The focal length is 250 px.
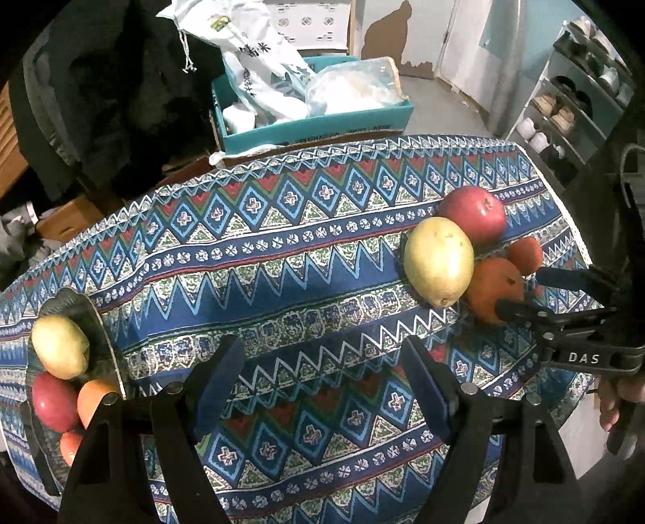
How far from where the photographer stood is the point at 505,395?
167 mm

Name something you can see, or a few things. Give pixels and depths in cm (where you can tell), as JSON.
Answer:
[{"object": "apple", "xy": [53, 403]}, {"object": "teal box", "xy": [315, 121], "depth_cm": 33.1}, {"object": "dark plate", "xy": [83, 306]}, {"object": "pear", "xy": [61, 347]}, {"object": "shoe rack", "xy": [573, 109]}]

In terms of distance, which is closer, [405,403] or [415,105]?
[405,403]

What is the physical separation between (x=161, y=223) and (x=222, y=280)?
0.294 feet

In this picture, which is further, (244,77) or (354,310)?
(244,77)

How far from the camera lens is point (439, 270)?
0.573 feet

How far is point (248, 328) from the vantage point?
0.187 meters

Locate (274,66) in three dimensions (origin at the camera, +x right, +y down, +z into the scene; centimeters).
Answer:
(-7.7, -34.2, 30.2)

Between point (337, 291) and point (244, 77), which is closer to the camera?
point (337, 291)

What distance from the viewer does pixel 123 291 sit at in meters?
0.195

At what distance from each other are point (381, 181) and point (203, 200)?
0.187 metres

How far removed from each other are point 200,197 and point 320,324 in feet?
0.552

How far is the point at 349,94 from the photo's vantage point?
363 millimetres

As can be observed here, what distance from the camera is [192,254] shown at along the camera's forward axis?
7.68 inches

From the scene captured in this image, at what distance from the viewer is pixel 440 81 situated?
1.192 metres

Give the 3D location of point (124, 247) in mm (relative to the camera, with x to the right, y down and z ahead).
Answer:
(-219, -27, 211)

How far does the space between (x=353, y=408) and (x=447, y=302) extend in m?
0.112

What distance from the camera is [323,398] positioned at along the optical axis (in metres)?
0.171
